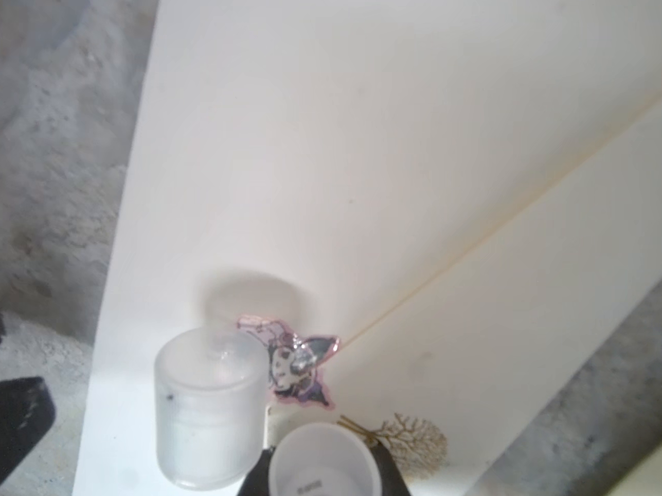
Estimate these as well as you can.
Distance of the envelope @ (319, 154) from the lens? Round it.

8 cm

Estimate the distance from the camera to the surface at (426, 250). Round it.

8 cm

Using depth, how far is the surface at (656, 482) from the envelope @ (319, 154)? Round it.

10 cm

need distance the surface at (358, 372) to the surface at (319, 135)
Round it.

6 cm

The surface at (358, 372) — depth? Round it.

9 cm

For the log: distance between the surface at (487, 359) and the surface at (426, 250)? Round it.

3 cm

